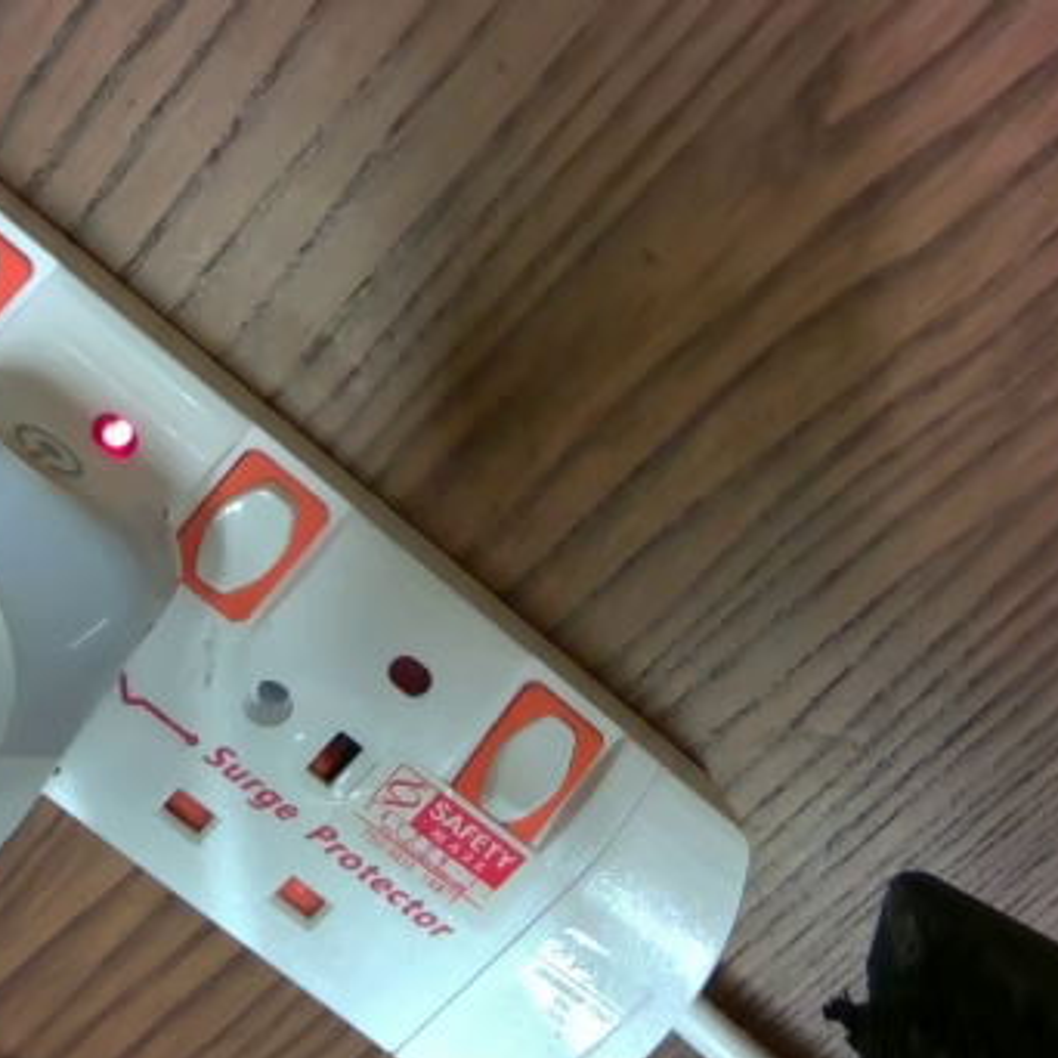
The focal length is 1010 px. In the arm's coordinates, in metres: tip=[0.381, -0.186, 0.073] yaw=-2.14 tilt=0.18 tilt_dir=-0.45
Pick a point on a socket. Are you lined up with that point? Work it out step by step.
Socket: pixel (431, 771)
Where the gripper would land: (399, 699)
Gap right in the picture ≈ 0.005 m
Gap up in the picture ≈ -0.011 m
Picture right, in the arm's axes = (cos(yaw), sin(yaw)) = (cos(-2.14), sin(-2.14)) = (-0.539, -0.842)
Picture up, in the arm's axes = (-sin(yaw), cos(yaw)) = (0.842, -0.539)
Move = gap right × picture right + gap up × picture up = 0.005 × (-0.539, -0.842) + (-0.011) × (0.842, -0.539) = (-0.012, 0.002) m
Target = tip + move = (0.381, -0.186) + (-0.012, 0.002) = (0.369, -0.184) m
Length of the move = √((-0.012)² + 0.002²) = 0.012 m
Lined up (within 0.02 m)? 0.012 < 0.02, so yes
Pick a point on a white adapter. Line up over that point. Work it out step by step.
White adapter: pixel (47, 533)
Where the gripper would land: (399, 699)
Gap right in the picture ≈ -0.039 m
Gap up in the picture ≈ 0.031 m
Picture right, in the arm's axes = (cos(yaw), sin(yaw)) = (cos(-2.14), sin(-2.14)) = (-0.539, -0.842)
Picture up, in the arm's axes = (-sin(yaw), cos(yaw)) = (0.842, -0.539)
Move = gap right × picture right + gap up × picture up = -0.039 × (-0.539, -0.842) + 0.031 × (0.842, -0.539) = (0.047, 0.016) m
Target = tip + move = (0.381, -0.186) + (0.047, 0.016) = (0.428, -0.170) m
Length of the move = √(0.047² + 0.016²) = 0.050 m
Lined up before moving (within 0.02 m)? 0.050 ≥ 0.02, so no
